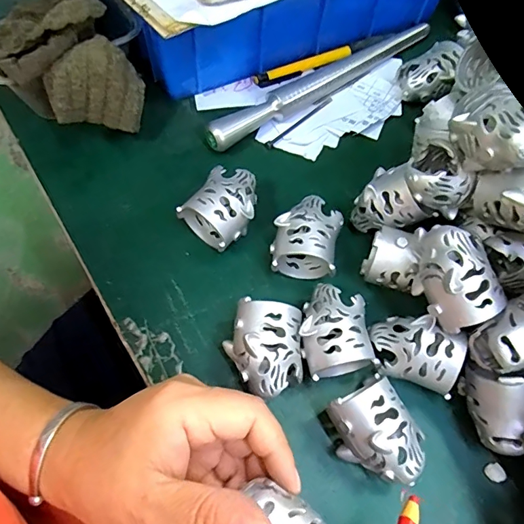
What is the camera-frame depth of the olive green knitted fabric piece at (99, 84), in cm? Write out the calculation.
Edges: (43, 84), (144, 84)
Physical size parallel to the image plane ≈ 6.9 cm
Apparent size = 144 − 43 = 101 px
Focal length ≈ 440 px
Depth = focal length × physical size ÷ apparent size = 440 × 6.9 ÷ 101 = 30.1 cm
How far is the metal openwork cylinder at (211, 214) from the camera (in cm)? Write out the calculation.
Edges: (254, 174), (197, 236)
Physical size parallel to the image plane ≈ 5.7 cm
Apparent size = √((254 − 197)² + (236 − 174)²) = 84 px
Depth = focal length × physical size ÷ apparent size = 440 × 5.7 ÷ 84 = 29.9 cm
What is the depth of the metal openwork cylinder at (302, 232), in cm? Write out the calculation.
Edges: (310, 195), (310, 280)
Physical size parallel to the image plane ≈ 5.7 cm
Apparent size = 280 − 195 = 85 px
Depth = focal length × physical size ÷ apparent size = 440 × 5.7 ÷ 85 = 29.5 cm
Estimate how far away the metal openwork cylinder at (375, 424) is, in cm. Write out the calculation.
Edges: (353, 391), (412, 486)
Physical size parallel to the image plane ≈ 6.2 cm
Apparent size = √((412 − 353)² + (486 − 391)²) = 112 px
Depth = focal length × physical size ÷ apparent size = 440 × 6.2 ÷ 112 = 24.4 cm
